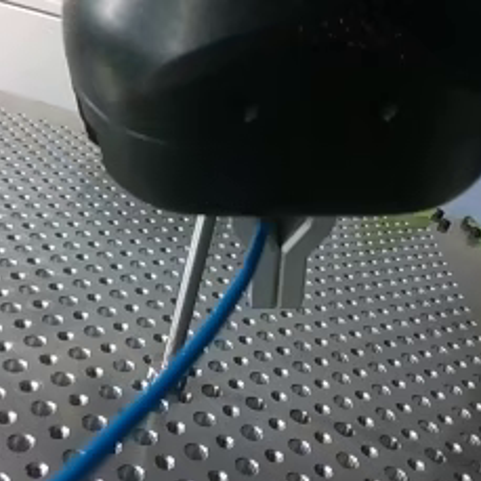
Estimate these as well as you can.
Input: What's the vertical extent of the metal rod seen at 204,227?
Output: 77 mm
